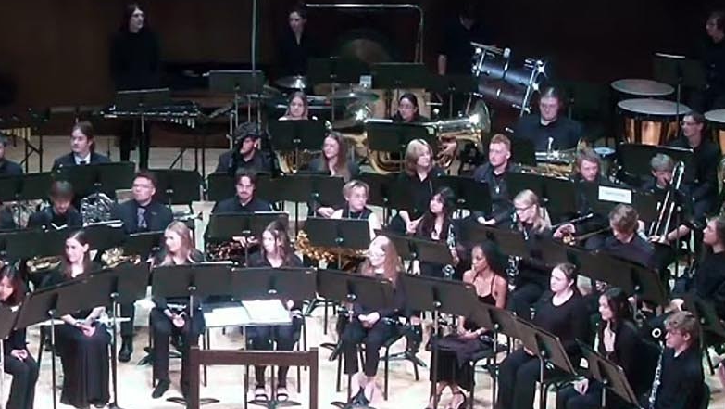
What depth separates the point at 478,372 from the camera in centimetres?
1366

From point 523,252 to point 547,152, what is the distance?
3.48 metres

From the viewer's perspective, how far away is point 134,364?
13.6m

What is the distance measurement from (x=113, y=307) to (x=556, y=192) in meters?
3.38

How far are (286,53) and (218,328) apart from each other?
607 centimetres

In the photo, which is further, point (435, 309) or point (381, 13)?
point (381, 13)

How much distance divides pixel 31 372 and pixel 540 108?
6.24 meters

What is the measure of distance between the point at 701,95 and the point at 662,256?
4943 millimetres

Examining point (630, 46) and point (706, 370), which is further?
point (630, 46)

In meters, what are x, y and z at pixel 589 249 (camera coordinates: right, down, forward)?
(1.49, 0.30, 13.22)

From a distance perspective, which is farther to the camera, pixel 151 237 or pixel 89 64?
pixel 89 64

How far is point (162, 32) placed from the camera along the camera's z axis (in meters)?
20.6

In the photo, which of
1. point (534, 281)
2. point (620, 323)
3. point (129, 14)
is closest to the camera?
point (620, 323)

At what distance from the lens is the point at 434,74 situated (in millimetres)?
18317

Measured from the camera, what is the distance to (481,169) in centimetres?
1527

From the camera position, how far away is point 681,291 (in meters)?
14.1

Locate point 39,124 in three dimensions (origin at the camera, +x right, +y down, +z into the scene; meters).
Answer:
(-2.79, -0.69, 17.09)

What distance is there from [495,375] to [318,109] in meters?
5.68

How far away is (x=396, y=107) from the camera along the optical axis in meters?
17.4

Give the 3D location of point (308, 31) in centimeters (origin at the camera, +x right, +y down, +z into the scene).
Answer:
(-56, -180, 2073)

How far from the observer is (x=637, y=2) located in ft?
68.4

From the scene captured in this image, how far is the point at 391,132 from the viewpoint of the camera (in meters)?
15.8

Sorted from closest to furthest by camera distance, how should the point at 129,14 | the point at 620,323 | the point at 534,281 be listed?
the point at 620,323
the point at 534,281
the point at 129,14
